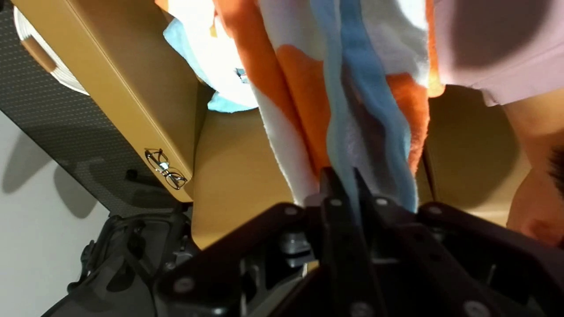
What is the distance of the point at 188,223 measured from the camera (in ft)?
4.61

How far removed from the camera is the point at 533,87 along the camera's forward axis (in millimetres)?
225

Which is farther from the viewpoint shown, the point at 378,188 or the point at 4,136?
the point at 4,136

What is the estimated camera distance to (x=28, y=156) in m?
1.77

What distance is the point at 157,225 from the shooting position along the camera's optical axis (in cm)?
142.0

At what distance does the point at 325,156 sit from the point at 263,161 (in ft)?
2.21

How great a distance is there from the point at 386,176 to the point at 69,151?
2.12 m

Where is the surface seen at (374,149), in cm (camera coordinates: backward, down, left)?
(-16.8, -0.5, -4.7)

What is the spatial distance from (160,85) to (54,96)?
3.784 feet

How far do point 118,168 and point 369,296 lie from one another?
211.3 cm

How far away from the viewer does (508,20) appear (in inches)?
8.66

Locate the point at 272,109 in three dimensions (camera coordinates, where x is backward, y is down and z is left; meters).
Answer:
(-0.184, -0.028, 0.006)

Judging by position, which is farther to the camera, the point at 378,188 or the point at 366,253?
the point at 378,188

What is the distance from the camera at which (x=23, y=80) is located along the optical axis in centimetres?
151.7

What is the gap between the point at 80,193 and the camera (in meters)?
2.07

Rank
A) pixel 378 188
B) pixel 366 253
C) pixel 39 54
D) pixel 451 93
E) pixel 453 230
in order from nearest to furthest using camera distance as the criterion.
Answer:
1. pixel 366 253
2. pixel 453 230
3. pixel 378 188
4. pixel 451 93
5. pixel 39 54

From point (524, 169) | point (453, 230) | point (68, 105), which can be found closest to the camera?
point (453, 230)

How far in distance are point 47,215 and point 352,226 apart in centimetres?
222.8

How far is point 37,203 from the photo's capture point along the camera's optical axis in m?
1.79

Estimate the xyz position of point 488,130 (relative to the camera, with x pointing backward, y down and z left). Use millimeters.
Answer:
(-735, -66, -466)

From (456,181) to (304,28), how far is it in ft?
2.14

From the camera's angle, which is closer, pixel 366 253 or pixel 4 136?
pixel 366 253

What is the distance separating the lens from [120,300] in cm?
126.2
